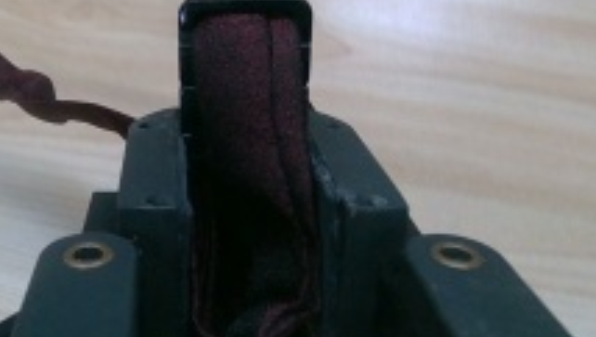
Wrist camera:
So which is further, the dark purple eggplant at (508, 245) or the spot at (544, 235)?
Not in frame
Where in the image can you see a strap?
(240, 76)
